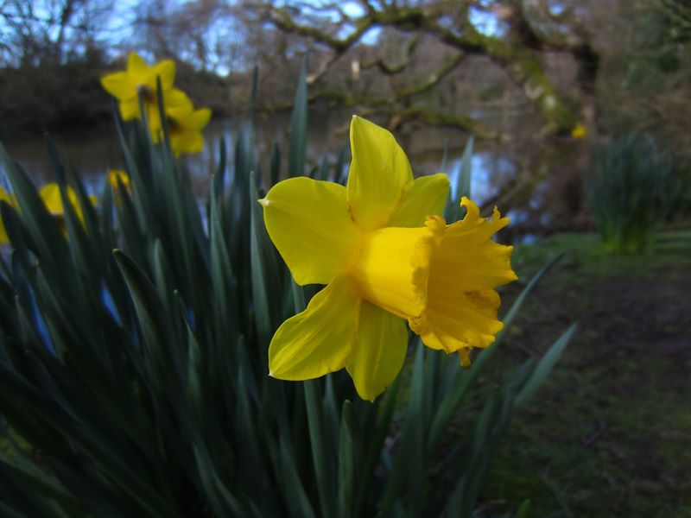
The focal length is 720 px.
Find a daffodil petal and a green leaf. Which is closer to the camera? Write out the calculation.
Daffodil petal: at (376, 174), depth ≈ 24.1 cm
Green leaf: at (478, 363), depth ≈ 33.5 cm
Compare the depths: 24.1 < 33.5
Closer: daffodil petal
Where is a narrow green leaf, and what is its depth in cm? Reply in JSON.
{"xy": [544, 366], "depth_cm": 35.4}
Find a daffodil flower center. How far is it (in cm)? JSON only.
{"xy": [397, 267], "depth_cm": 23.0}
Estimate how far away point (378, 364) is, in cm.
24.1
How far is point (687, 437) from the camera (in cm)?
49.4
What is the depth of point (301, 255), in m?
0.226
